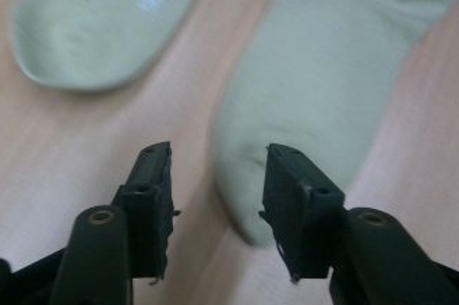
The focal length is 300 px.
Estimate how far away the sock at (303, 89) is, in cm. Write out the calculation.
Physical span ≈ 7.5 cm
Endpoints: (244, 56), (374, 130)
Span in the image = √((374 - 244)² + (130 - 56)²) = 150 px
Distance from the camera = focal length × physical span / span in the image = 300 × 7.5 / 150 = 15.0 cm
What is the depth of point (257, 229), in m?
0.13
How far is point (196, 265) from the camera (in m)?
0.13
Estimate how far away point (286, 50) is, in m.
0.16
